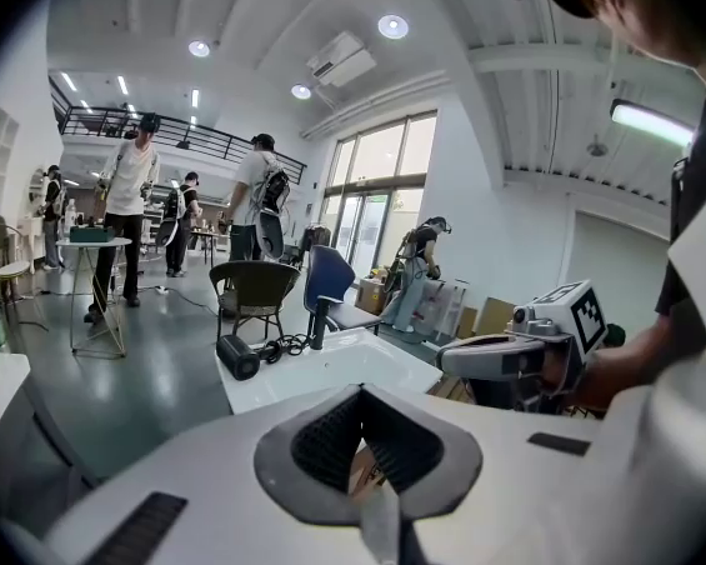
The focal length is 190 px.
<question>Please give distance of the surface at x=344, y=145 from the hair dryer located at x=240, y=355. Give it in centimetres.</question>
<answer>641.6 centimetres.</answer>
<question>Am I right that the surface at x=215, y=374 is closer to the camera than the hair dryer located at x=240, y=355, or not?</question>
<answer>No.</answer>
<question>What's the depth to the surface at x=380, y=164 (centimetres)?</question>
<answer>414.6 centimetres.</answer>
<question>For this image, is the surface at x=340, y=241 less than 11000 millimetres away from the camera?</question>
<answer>Yes.</answer>
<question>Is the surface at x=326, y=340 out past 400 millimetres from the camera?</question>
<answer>Yes.</answer>
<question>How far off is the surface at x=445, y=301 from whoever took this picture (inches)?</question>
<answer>94.4 inches.</answer>
